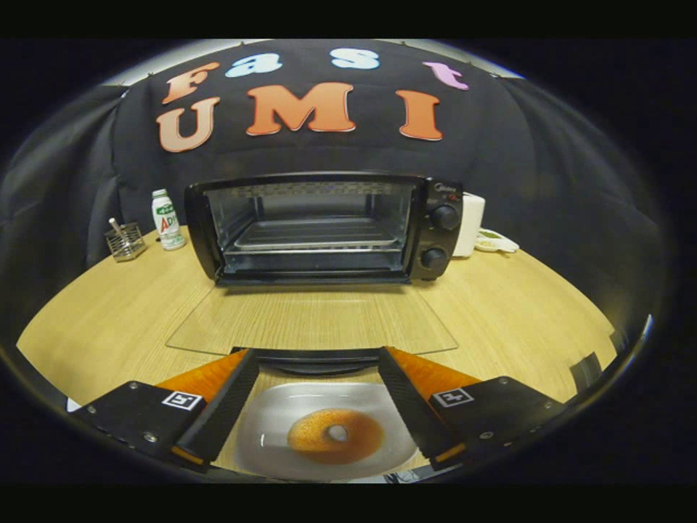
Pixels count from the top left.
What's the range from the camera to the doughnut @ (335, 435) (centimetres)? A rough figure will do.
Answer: Close to 13 cm.
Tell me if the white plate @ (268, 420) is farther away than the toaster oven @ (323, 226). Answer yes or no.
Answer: no
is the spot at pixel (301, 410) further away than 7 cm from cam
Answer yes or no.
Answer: yes
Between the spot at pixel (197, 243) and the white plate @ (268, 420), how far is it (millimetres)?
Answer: Straight line: 283 mm.
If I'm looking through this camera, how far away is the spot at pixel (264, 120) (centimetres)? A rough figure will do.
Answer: 63 cm from the camera.
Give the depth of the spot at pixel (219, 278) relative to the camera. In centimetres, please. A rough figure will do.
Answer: Close to 32 cm.
